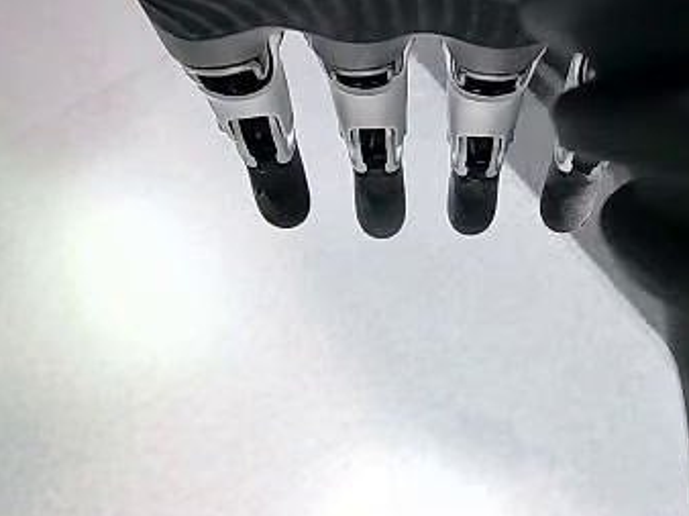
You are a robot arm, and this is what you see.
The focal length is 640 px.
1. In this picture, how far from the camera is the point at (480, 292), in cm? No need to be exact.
76cm
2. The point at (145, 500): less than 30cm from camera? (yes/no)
no
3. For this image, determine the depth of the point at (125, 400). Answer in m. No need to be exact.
0.81m
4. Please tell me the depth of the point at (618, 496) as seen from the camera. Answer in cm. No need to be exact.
60cm
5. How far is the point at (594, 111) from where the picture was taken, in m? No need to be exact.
0.06m
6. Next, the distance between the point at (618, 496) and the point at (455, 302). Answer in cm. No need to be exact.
29cm
